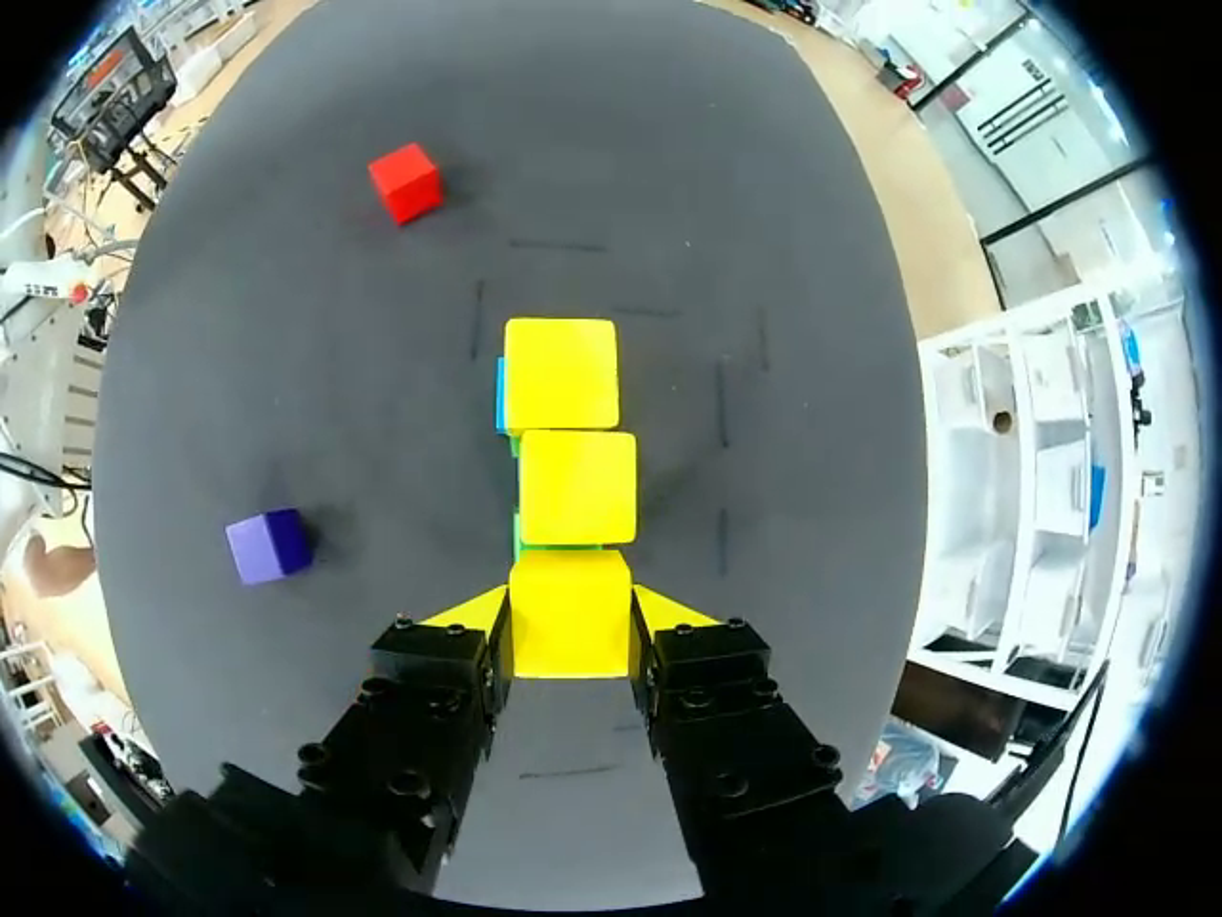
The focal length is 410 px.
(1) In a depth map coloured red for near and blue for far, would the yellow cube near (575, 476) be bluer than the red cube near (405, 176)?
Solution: no
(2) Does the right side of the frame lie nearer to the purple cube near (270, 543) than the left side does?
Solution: no
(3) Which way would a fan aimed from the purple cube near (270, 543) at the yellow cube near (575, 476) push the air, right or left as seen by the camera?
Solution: right
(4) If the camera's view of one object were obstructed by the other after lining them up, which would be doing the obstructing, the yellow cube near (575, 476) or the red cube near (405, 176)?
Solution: the yellow cube
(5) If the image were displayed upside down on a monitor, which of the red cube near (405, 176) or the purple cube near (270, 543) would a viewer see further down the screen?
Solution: the red cube
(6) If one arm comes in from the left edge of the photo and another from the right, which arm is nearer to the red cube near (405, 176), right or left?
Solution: left
